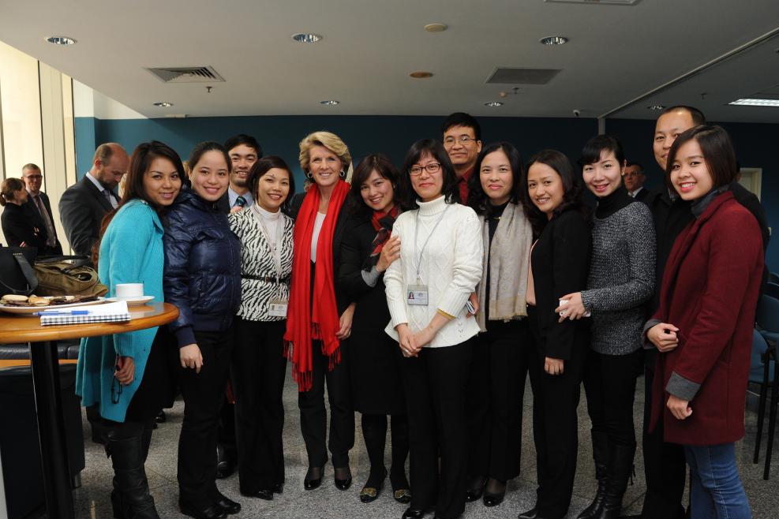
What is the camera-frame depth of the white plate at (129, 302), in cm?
203.3
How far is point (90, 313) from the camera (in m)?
1.599
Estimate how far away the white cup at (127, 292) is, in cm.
206.4
